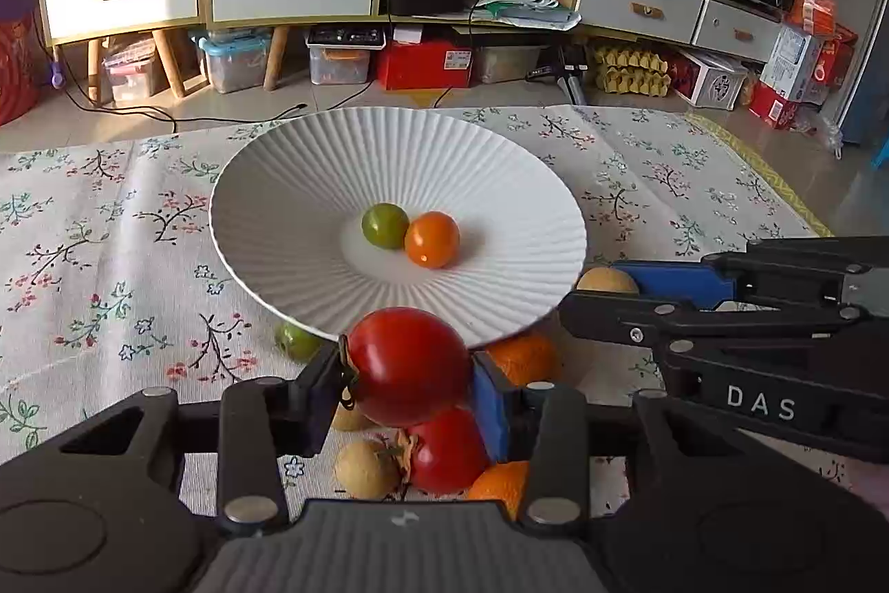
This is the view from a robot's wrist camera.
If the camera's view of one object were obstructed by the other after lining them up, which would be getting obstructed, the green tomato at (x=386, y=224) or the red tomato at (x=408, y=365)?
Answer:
the green tomato
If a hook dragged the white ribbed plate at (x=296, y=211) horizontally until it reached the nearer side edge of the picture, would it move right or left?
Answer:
left
